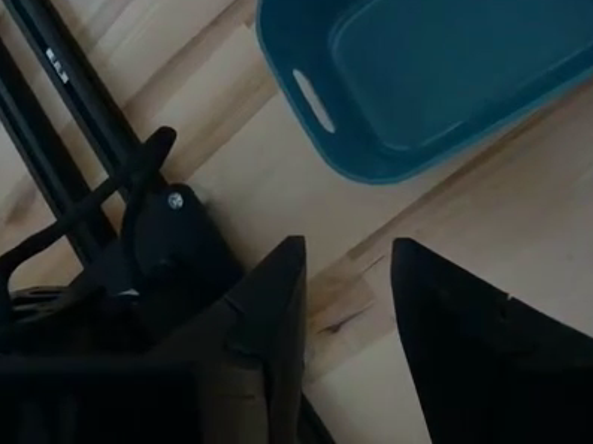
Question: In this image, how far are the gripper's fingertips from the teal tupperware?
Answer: 16.6 cm

